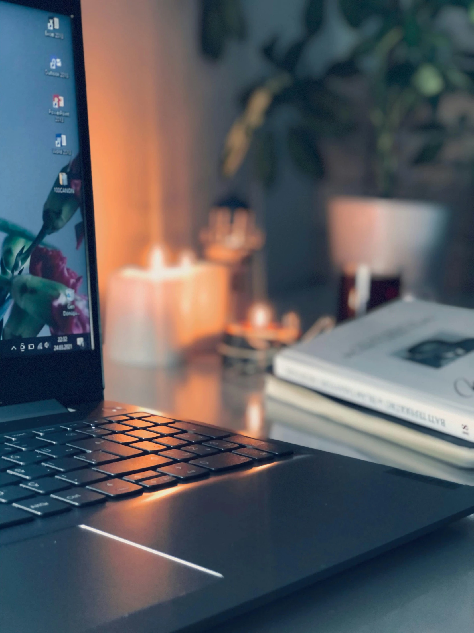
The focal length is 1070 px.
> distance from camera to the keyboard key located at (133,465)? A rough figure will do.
Roughly 49 cm.
